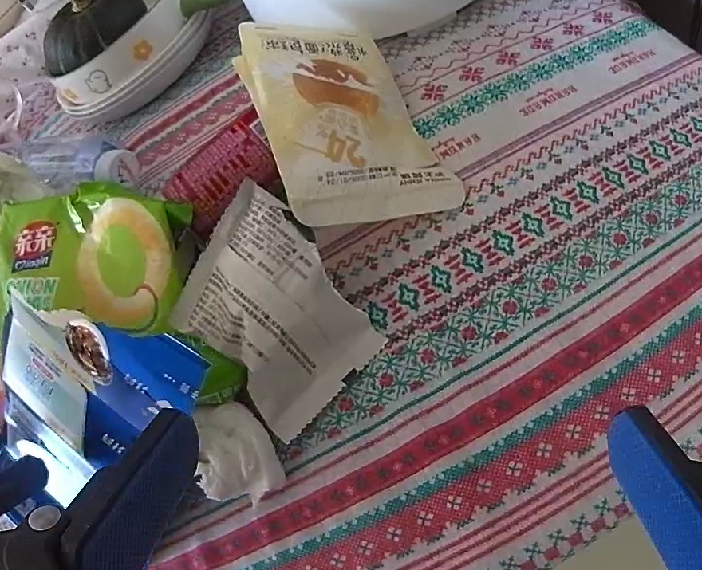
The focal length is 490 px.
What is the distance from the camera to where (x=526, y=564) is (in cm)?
16.8

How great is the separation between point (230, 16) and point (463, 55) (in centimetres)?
25.2

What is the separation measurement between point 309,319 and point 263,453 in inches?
2.47

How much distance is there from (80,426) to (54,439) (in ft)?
0.092

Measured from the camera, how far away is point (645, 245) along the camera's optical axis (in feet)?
0.674

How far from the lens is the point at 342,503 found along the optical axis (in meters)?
0.204

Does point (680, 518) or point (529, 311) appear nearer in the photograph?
point (680, 518)

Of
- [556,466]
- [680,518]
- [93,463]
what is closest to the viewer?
[680,518]

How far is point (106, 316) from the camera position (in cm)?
23.3

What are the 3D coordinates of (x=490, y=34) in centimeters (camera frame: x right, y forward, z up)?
(9.4, 30.3, 17.6)

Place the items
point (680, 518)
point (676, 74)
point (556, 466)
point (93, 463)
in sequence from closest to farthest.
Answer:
point (680, 518)
point (556, 466)
point (93, 463)
point (676, 74)

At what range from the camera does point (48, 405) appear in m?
0.212

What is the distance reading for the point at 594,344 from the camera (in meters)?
0.197

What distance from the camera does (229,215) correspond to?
0.221m

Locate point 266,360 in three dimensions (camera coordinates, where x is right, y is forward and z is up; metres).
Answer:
(-0.036, 0.204, -0.032)

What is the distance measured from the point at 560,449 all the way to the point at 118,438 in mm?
195

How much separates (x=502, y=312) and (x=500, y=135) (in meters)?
0.109

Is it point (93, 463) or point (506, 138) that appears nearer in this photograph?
point (93, 463)

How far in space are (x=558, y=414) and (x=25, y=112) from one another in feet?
1.988

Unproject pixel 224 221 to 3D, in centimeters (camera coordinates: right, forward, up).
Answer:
(-5.9, 22.1, 2.9)

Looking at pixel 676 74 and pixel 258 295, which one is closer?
pixel 258 295

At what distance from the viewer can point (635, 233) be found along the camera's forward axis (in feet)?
0.690

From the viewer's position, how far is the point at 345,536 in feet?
0.645
